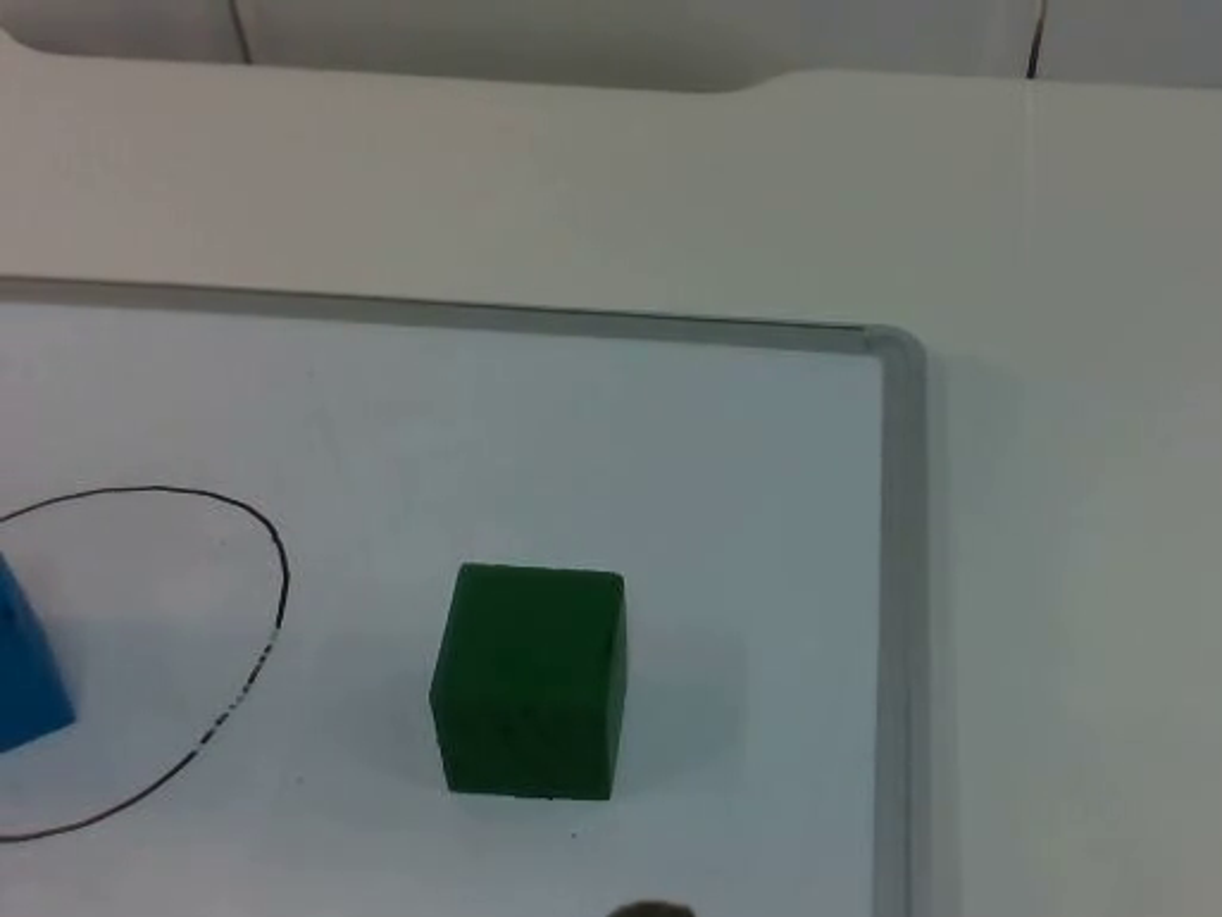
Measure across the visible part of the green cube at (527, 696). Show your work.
True span ≈ 6.9 cm
Endpoints: (521, 797), (535, 566)
Span in the image = √((535 - 521)² + (797 - 566)²) = 231 px
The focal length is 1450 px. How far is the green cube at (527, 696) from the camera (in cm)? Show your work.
Distance from the camera = focal length × true span / span in the image = 1450 × 6.9 / 231 = 43.3 cm
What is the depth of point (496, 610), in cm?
41.2
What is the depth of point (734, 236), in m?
0.626
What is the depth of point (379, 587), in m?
0.488
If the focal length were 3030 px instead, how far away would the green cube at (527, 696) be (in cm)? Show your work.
Distance from the camera = focal length × true span / span in the image = 3030 × 6.9 / 231 = 90.5 cm
